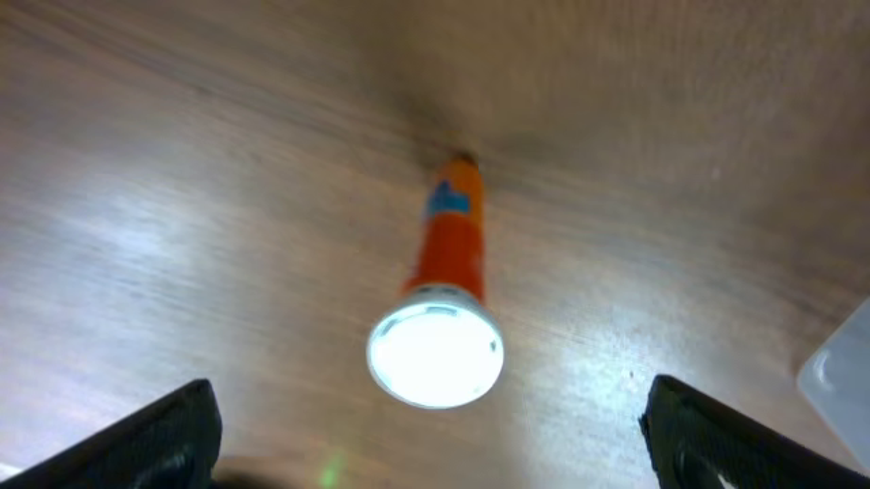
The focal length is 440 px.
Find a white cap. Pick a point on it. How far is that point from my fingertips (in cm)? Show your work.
Where the fingertips would meet: at (432, 401), depth: about 9.5 cm
White cap: at (437, 348), depth: about 11.4 cm
Forward = object depth - fingertip depth = 11.4 - 9.5 = 1.9 cm
Right of the fingertips: about 0.1 cm
Down from the fingertips: about -0.7 cm
Distance = sqrt(forward^2 + right^2 + down^2) = sqrt(1.9^2 + 0.1^2 + (-0.7)^2) = 2.0 cm
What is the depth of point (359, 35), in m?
0.212
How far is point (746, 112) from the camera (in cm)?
21.0
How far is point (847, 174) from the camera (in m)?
0.217
